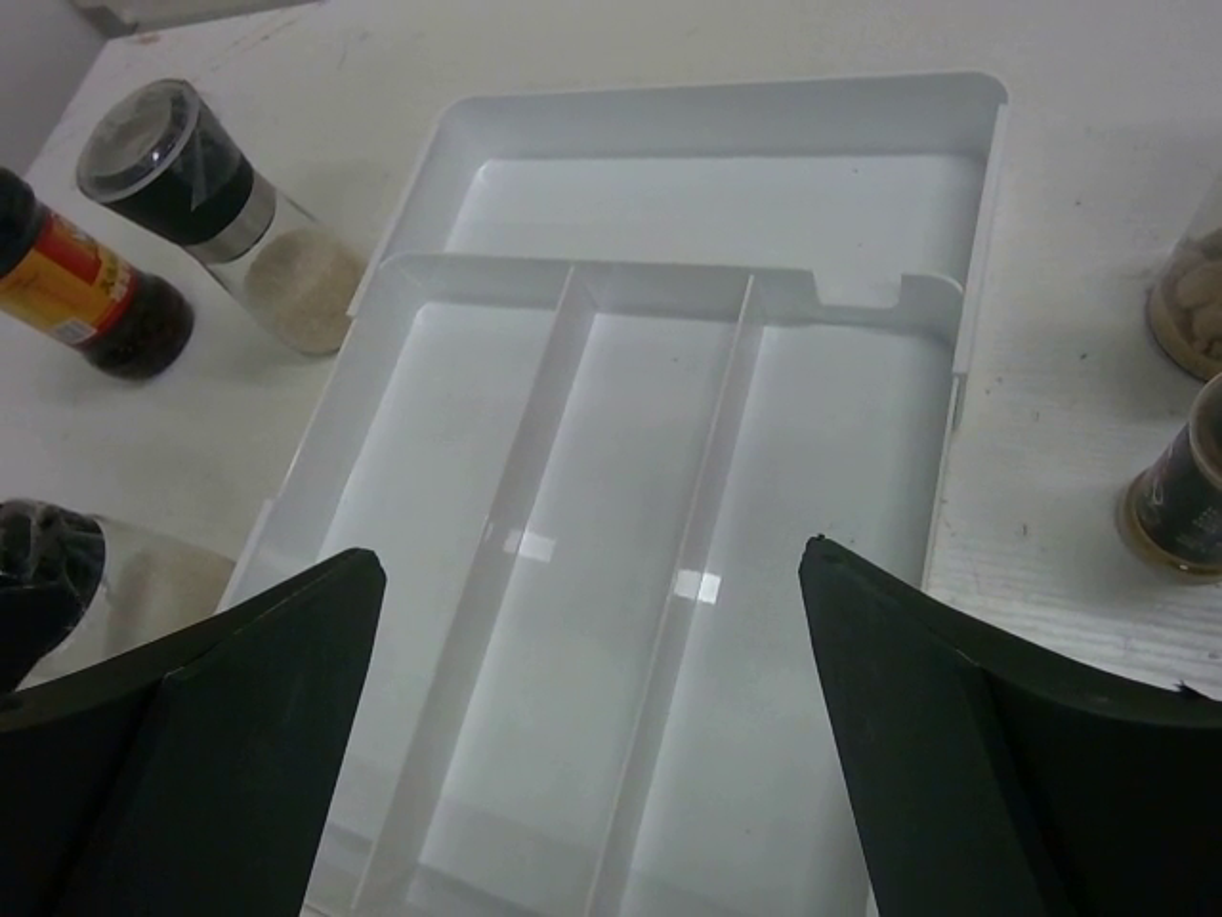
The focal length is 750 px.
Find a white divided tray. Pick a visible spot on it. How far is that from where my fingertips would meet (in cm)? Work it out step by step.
Where the fingertips would meet: pixel (589, 562), depth ≈ 14.9 cm
White divided tray: pixel (587, 430), depth ≈ 33.0 cm
Ahead = object depth - fingertip depth = 33.0 - 14.9 = 18.1 cm
Right of the fingertips ≈ -0.7 cm
Down from the fingertips ≈ -3.4 cm
Distance = √(ahead² + right² + down²) = √(18.1² + (-0.7)² + (-3.4)²) = 18.4 cm
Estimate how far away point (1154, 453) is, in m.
0.258
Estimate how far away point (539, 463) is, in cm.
32.6
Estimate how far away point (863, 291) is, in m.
0.304
